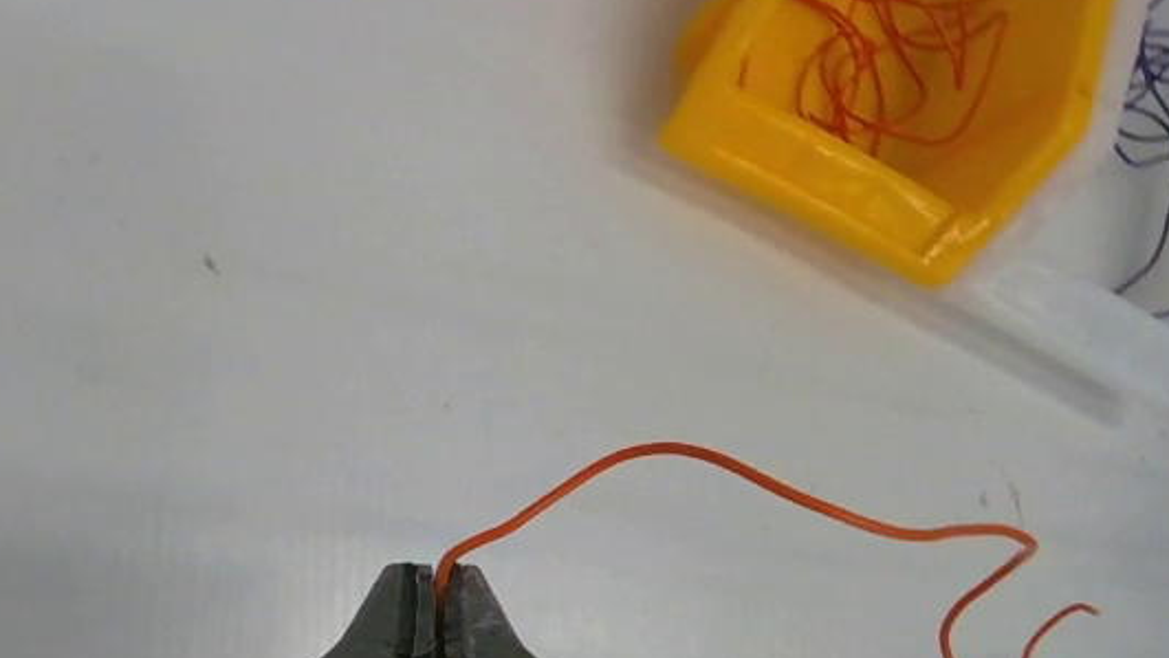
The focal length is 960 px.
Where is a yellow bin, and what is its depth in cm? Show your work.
Location: (916, 201)
Edge pixels: (684, 36), (1089, 121)
Size in pixels = √((1089 − 684)² + (121 − 36)²) = 414 px
Real size ≈ 14.1 cm
Distance from the camera = focal length × real size / size in pixels = 960 × 14.1 / 414 = 32.7 cm
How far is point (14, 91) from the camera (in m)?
0.306
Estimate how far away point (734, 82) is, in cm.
31.4
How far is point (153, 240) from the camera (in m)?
0.309
